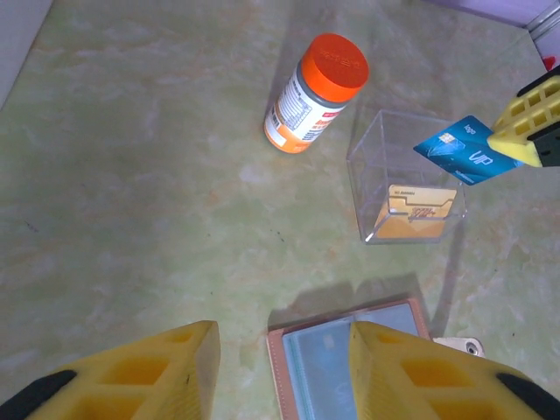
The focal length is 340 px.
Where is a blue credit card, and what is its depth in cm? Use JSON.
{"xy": [459, 149], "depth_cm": 28.5}
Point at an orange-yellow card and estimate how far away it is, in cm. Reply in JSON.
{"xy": [413, 205], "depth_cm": 34.1}
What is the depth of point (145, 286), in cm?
25.7
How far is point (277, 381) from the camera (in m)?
0.27
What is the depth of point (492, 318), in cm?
38.0
